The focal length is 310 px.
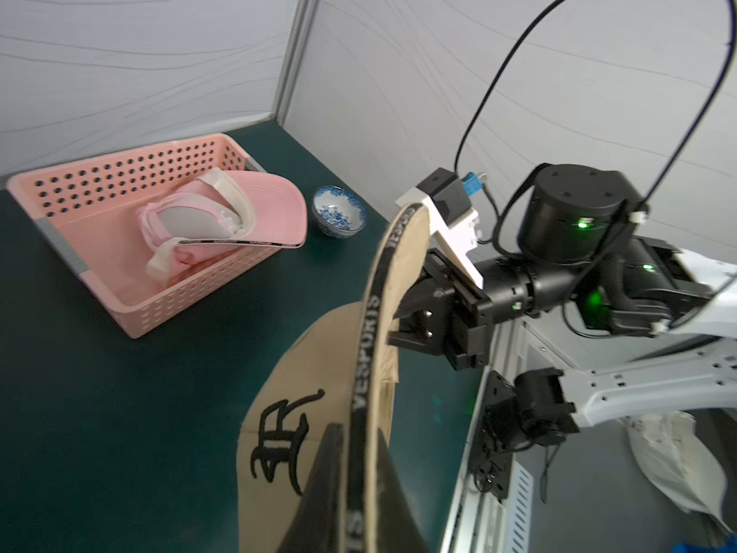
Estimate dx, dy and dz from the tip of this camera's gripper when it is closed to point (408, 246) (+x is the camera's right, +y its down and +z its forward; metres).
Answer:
(0.019, -0.058, 0.016)

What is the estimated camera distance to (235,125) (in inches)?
27.67

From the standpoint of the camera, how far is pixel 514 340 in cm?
71.8

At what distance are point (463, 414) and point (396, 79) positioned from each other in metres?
0.62

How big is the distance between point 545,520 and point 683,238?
1.634 feet

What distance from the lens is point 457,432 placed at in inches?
20.34

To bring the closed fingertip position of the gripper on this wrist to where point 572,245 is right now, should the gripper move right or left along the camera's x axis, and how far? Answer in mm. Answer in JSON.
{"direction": "right", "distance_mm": 160}

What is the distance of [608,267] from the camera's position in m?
0.26

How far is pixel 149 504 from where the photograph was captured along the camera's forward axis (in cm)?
29.9

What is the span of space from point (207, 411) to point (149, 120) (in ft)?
1.58

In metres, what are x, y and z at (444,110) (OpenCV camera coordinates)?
(0.153, -0.317, 0.630)

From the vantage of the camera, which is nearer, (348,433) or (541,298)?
(348,433)

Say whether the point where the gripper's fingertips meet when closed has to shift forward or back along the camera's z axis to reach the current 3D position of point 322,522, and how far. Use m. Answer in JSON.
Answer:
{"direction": "back", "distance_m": 0.035}

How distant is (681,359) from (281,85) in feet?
2.88

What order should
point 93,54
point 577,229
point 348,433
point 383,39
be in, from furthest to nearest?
point 383,39, point 93,54, point 577,229, point 348,433

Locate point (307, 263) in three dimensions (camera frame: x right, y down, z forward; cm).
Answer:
(-11.3, -2.3, 56.1)

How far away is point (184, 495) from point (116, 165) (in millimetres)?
399

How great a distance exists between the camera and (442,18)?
55.9cm

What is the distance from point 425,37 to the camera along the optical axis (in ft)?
1.92

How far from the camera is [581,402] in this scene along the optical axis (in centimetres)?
43.8

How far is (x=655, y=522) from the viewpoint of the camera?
605mm

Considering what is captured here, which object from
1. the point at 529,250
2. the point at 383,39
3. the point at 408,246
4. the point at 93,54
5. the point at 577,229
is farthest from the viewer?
the point at 383,39

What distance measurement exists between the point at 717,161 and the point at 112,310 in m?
0.84

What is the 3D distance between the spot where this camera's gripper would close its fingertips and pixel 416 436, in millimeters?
426

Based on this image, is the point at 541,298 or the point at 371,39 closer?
the point at 541,298

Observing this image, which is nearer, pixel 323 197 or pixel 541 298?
pixel 541 298

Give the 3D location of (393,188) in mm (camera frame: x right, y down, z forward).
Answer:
(59, -205, 760)
